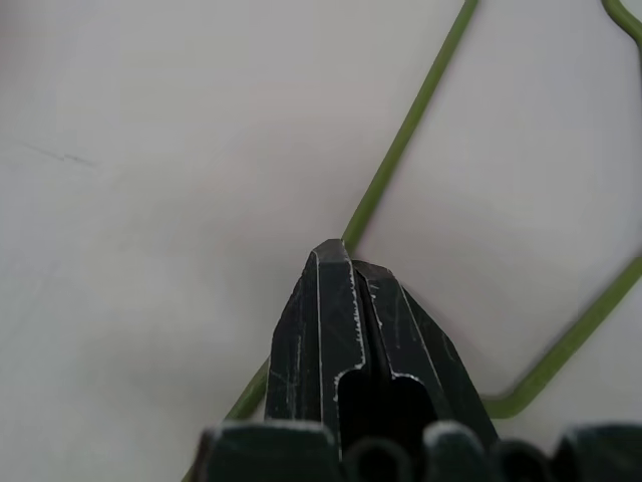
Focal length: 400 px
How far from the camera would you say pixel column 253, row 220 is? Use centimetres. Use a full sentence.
The photo places pixel column 253, row 220 at a depth of 11.0 cm.

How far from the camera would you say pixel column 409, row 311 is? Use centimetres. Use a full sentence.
The photo places pixel column 409, row 311 at a depth of 6.8 cm.

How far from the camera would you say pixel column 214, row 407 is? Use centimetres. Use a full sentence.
The photo places pixel column 214, row 407 at a depth of 9.5 cm.

